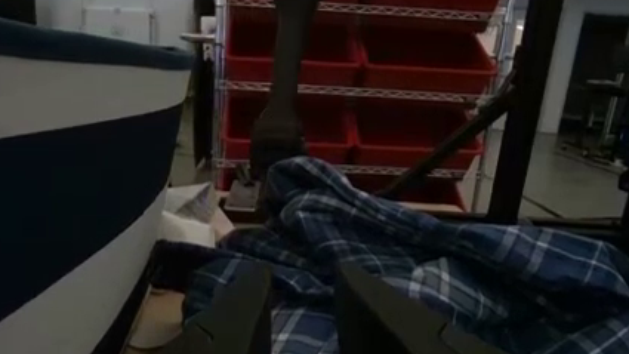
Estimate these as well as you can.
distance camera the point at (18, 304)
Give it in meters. approximately 0.16 meters
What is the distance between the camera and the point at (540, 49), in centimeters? approximately 73 centimeters
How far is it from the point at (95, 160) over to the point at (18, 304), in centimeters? approximately 6 centimeters
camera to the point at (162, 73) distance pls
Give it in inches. approximately 10 inches
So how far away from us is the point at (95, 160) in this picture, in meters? approximately 0.19 meters
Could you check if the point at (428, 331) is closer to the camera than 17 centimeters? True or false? true
